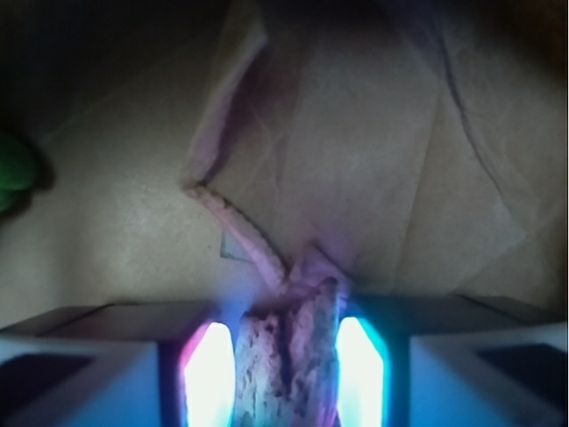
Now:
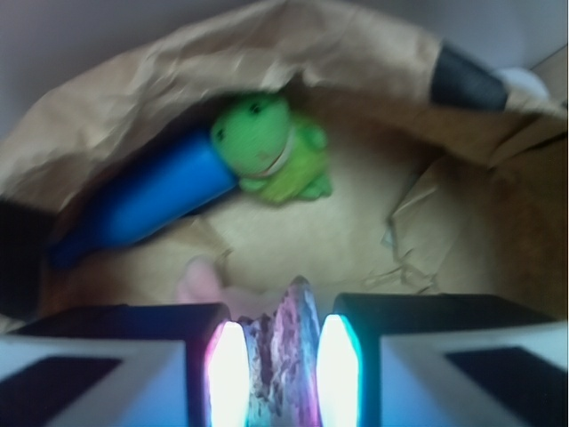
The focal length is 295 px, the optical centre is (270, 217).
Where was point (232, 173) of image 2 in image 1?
out of view
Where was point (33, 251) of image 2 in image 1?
out of view
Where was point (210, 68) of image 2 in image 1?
out of view
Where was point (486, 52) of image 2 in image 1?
out of view
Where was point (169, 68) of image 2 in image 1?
out of view
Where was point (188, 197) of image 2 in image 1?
out of view
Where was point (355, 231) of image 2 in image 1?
[167, 262]
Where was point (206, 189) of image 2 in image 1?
out of view
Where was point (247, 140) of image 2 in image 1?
out of view
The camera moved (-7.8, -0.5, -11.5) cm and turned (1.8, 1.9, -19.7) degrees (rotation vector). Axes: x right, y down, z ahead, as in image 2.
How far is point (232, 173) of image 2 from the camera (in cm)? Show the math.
Same point in image 1: out of view, so can't triangulate
Depth by eye ~ 13.8 cm
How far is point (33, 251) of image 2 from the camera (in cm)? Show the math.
Same point in image 1: out of view, so can't triangulate
Depth by eye ~ 8.4 cm
